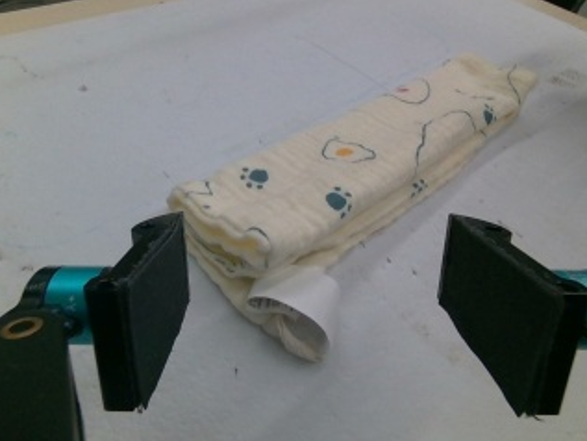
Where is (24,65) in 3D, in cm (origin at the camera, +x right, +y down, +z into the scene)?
(-19.1, -11.0, 27.3)

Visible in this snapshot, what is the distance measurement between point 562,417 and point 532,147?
205 mm

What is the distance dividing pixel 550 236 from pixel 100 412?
0.254 m

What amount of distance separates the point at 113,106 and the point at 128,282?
228mm

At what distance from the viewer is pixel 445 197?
0.254m

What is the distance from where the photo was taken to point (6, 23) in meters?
0.307

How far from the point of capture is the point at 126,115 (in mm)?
255

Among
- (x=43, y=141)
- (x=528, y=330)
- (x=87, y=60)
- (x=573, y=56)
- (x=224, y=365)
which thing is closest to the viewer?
(x=528, y=330)

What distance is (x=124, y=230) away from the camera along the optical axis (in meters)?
0.196

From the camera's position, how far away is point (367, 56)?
1.197ft

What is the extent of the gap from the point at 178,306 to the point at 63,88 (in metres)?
0.241

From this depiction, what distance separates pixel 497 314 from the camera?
0.272ft

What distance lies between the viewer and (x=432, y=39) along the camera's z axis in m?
0.411

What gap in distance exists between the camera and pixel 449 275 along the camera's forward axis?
0.337 ft

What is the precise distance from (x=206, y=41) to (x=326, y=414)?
0.303 meters

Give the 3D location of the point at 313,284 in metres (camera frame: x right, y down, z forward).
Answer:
(0.009, 0.028, 0.174)

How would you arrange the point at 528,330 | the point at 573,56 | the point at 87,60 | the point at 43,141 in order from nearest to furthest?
1. the point at 528,330
2. the point at 43,141
3. the point at 87,60
4. the point at 573,56

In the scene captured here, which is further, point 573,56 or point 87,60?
point 573,56

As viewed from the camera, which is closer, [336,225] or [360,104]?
[336,225]

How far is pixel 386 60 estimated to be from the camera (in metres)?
0.365

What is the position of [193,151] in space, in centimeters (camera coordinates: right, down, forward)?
(-6.2, -4.3, 24.3)

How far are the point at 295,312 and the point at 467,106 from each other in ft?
0.673

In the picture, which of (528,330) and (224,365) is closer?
(528,330)
